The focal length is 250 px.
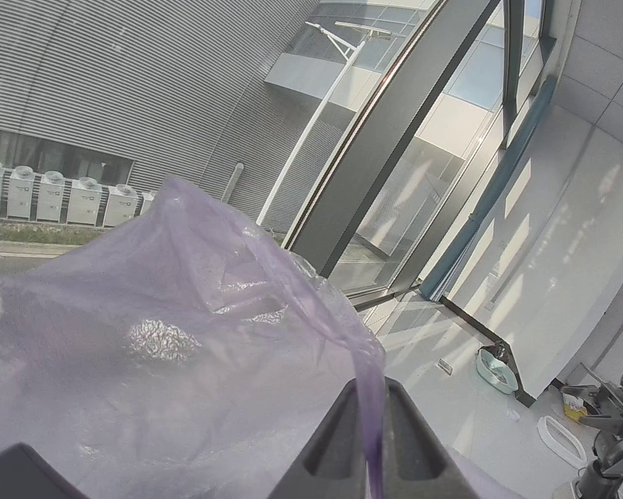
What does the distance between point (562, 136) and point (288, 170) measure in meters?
3.26

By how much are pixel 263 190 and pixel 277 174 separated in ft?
0.18

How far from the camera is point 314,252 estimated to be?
81.5 cm

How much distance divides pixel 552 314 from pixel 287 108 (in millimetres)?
3007

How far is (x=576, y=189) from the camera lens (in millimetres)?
1778

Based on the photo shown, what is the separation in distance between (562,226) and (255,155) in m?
3.05

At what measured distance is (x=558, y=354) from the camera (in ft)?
3.91

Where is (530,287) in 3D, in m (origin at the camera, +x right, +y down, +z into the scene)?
(2.327, 0.423, 2.100)

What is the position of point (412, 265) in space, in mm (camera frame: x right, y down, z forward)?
(843, 132, 2036)

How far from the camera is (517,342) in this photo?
2.10 metres

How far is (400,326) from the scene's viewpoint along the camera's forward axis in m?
1.65

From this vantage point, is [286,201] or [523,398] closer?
[286,201]

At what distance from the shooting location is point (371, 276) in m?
1.68

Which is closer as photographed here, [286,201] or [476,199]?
[286,201]

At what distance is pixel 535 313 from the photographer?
201.1 cm

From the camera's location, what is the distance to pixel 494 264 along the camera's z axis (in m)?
2.41

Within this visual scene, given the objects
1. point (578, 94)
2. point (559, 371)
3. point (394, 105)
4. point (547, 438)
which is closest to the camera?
point (394, 105)

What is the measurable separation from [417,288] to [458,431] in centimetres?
192.4

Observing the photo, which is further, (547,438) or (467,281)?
(467,281)

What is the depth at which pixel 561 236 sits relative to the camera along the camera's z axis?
74.58 inches

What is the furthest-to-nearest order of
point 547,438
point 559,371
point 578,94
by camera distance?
point 578,94, point 559,371, point 547,438

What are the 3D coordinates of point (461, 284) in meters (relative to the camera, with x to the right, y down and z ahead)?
(1.737, 0.420, 2.637)

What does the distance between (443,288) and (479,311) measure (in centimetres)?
54.5
